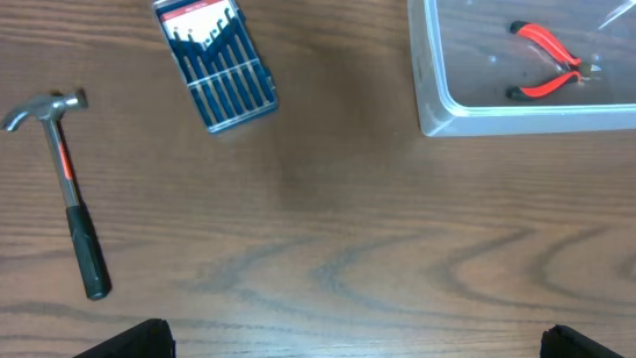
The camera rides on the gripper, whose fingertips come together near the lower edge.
finger alignment to the blue drill-bit case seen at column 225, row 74: left: 122 millimeters, up: 31 millimeters
lateral correction for the hammer: left: 275 millimeters
L/R of the dark rounded handle w.r.t. gripper: left
approach-axis distance from fingertips to the hammer: 262 millimeters
